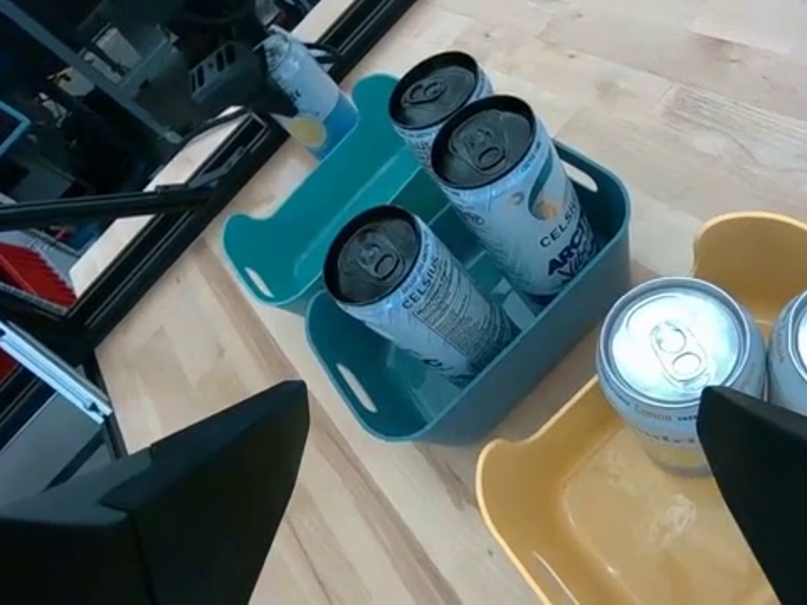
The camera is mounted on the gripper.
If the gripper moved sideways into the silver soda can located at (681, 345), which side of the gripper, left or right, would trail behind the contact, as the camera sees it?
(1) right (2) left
2
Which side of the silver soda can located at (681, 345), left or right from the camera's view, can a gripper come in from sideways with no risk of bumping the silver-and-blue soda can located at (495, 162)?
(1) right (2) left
1
